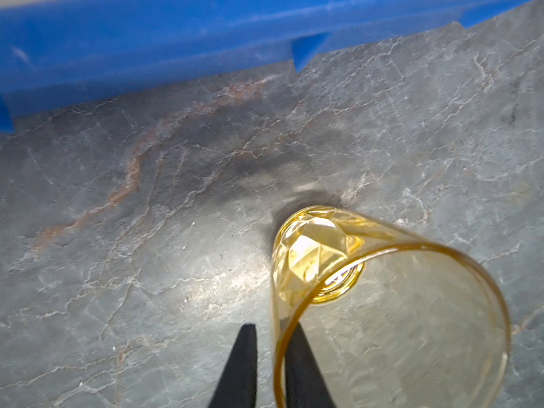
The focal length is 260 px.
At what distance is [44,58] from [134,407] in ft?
0.72

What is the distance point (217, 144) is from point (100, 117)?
6.7 centimetres

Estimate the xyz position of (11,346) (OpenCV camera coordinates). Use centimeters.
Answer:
(-16.7, 8.5, 16.7)

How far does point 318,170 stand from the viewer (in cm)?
16.7

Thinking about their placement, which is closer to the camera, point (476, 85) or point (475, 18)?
point (475, 18)

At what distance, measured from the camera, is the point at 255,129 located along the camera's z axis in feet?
0.51

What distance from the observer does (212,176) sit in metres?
0.16

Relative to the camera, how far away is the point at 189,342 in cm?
18.2

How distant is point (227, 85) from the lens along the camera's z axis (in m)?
0.15

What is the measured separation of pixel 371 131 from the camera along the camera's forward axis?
0.17 m

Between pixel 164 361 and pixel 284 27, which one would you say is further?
pixel 164 361

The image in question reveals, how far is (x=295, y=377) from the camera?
71mm

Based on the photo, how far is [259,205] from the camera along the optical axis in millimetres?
167

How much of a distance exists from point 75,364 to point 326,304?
172mm

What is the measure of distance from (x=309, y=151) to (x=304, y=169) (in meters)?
0.01

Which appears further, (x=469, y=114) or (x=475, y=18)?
(x=469, y=114)

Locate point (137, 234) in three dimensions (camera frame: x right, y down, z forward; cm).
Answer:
(-8.4, 1.7, 16.1)
